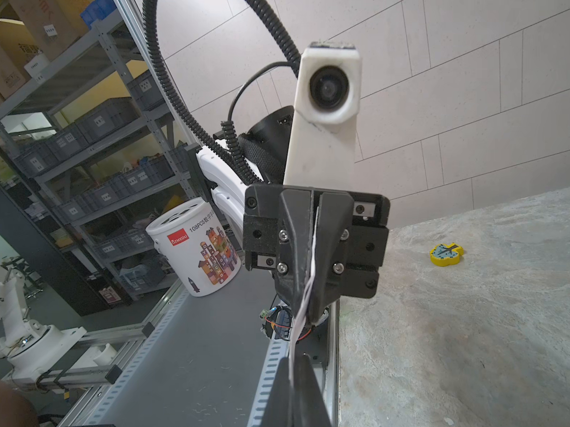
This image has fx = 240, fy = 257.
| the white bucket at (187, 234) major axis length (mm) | 269 |
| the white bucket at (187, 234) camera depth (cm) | 63.7 |
